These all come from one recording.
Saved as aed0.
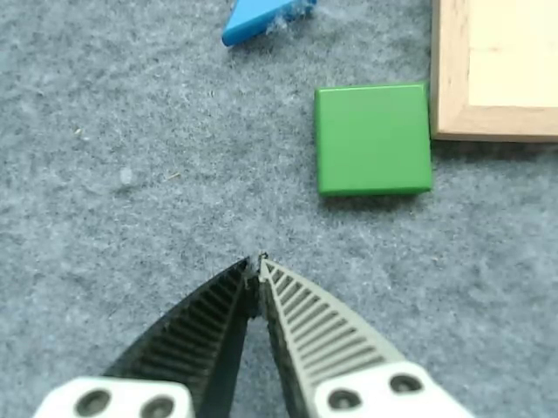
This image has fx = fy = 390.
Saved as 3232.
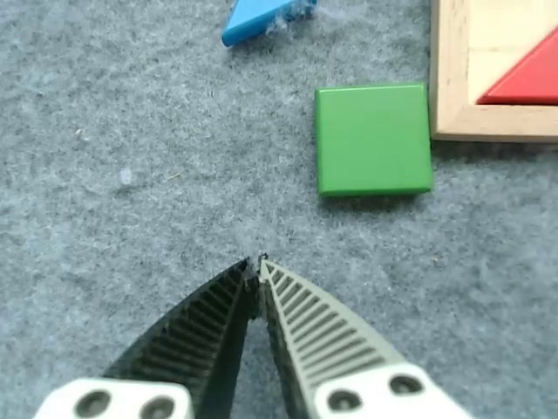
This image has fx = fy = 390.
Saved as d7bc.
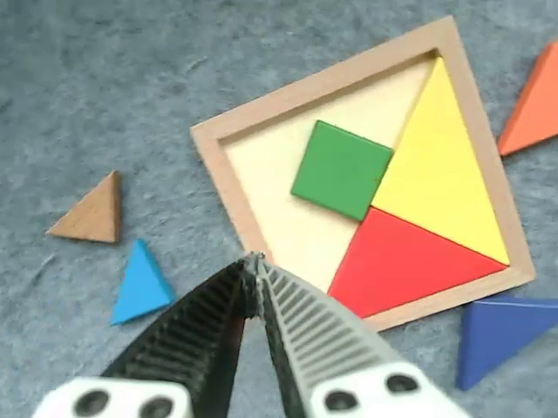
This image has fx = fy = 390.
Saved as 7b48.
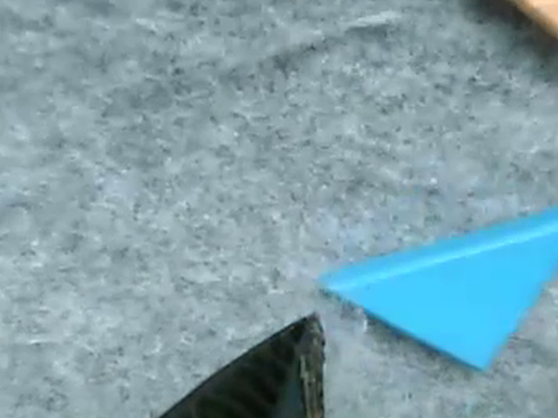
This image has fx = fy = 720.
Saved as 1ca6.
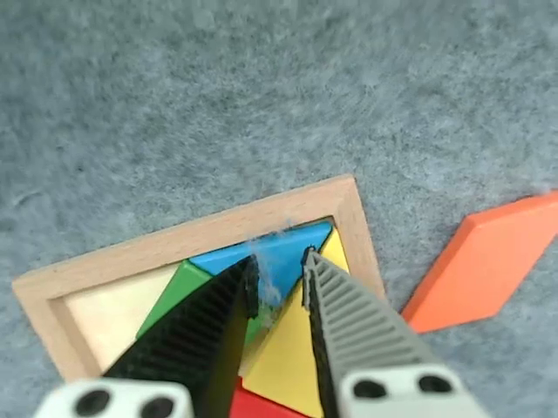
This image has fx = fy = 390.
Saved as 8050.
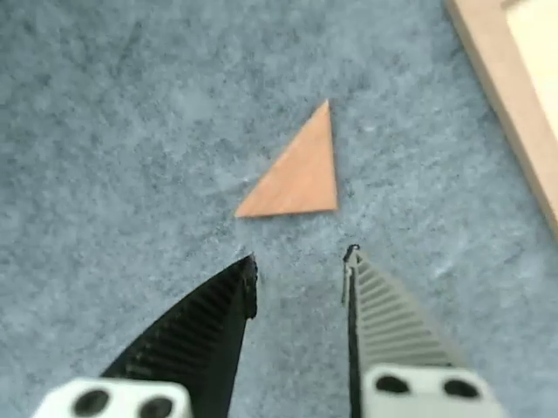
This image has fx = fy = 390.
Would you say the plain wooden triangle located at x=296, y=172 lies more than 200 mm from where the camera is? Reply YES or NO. NO
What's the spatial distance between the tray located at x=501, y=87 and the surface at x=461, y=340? The distance of the tray located at x=501, y=87 from the surface at x=461, y=340 is about 99 mm.
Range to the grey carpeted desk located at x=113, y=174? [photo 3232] Along the camera's viewing axis, the grey carpeted desk located at x=113, y=174 is 140 mm out.
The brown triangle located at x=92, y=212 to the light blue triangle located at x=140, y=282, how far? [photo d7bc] The distance of the brown triangle located at x=92, y=212 from the light blue triangle located at x=140, y=282 is about 40 mm.
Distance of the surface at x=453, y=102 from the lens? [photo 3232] The range from the camera to the surface at x=453, y=102 is 124 mm.
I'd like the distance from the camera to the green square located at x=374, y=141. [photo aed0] The range from the camera to the green square located at x=374, y=141 is 124 mm.
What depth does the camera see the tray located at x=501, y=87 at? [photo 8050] In camera coordinates, the tray located at x=501, y=87 has a depth of 112 mm.
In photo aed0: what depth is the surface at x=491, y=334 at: The z-distance from the camera to the surface at x=491, y=334 is 127 mm.
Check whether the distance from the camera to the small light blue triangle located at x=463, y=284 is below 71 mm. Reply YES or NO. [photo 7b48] NO
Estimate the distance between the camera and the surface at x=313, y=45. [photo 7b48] The surface at x=313, y=45 sits 123 mm from the camera.
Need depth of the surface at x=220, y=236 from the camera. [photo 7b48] Looking through the camera, the surface at x=220, y=236 is about 135 mm away.
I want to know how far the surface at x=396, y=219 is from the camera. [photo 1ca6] The surface at x=396, y=219 sits 136 mm from the camera.
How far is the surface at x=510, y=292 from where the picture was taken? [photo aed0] The surface at x=510, y=292 lies at roughly 128 mm from the camera.
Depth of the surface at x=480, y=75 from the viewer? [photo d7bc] The z-distance from the camera to the surface at x=480, y=75 is 172 mm.
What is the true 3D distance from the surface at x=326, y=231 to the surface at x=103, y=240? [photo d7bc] The surface at x=103, y=240 lies at a distance from the surface at x=326, y=231 of about 106 mm.
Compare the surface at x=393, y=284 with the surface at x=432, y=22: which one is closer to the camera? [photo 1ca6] The surface at x=393, y=284 and the surface at x=432, y=22 differ in depth, and the closer of them is the surface at x=432, y=22.
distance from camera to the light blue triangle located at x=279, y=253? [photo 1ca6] From the lens, the light blue triangle located at x=279, y=253 is about 129 mm away.
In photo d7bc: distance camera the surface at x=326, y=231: The z-distance from the camera to the surface at x=326, y=231 is 187 mm.
